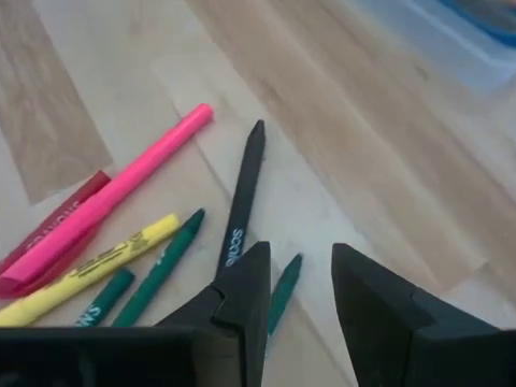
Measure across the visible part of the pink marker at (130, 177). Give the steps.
True size ~ 13.2 cm
Edge pixels: (1, 291), (211, 107)
Size in the image = sqrt((211 - 1)**2 + (291 - 107)**2) = 279 px
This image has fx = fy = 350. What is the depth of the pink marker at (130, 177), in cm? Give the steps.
Depth = focal length * true size / size in the image = 350 * 13.2 / 279 = 16.6 cm
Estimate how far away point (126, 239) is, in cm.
17.0
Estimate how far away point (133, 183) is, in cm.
17.4
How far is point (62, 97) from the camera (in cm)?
20.2
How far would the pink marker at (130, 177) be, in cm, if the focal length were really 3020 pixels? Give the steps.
Depth = focal length * true size / size in the image = 3020 * 13.2 / 279 = 142.9 cm
